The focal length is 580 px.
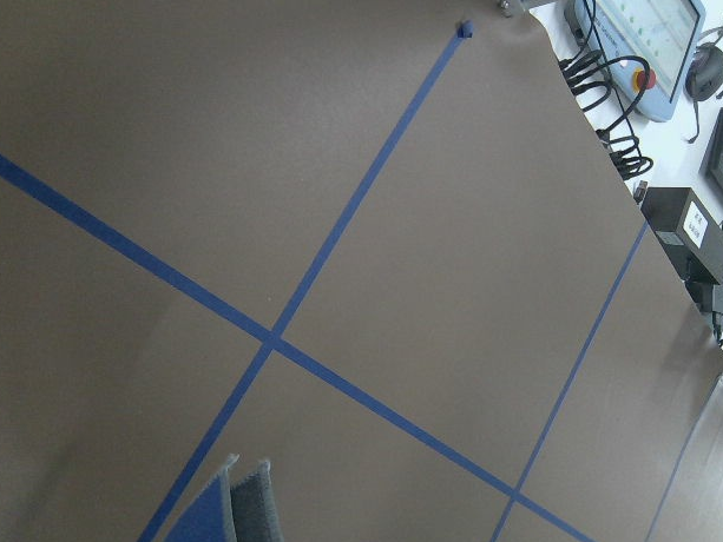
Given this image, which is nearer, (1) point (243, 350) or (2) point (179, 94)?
(2) point (179, 94)

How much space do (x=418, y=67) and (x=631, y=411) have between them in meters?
0.564

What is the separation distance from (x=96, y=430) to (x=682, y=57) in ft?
3.060

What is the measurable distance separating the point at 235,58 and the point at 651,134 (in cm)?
71.8

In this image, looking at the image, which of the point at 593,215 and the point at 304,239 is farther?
the point at 593,215

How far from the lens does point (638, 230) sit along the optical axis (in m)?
0.720

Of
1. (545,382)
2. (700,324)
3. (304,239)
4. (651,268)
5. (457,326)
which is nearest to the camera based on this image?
(304,239)

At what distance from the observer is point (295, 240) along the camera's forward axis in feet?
1.496

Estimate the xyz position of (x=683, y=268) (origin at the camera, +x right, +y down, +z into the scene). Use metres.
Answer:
(0.529, -0.005, 0.907)

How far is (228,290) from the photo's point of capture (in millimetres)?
431

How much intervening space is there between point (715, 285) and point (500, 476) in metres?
0.569

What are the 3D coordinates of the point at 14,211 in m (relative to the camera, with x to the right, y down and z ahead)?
(-0.203, -0.035, 0.354)

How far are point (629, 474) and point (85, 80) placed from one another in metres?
0.800

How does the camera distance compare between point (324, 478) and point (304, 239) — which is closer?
point (304, 239)

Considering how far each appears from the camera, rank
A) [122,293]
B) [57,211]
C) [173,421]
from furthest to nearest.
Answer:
[173,421]
[122,293]
[57,211]

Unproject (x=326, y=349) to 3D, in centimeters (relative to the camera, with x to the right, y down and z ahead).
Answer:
(-2.9, 6.5, 48.4)

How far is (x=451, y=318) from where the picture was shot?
0.558 m

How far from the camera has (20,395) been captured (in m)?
0.368

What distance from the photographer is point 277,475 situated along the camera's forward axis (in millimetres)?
474

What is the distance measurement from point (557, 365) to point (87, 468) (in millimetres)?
489

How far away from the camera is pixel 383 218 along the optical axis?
49.9cm

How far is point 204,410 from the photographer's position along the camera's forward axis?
43.3 cm

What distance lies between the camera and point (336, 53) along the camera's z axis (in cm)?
45.3
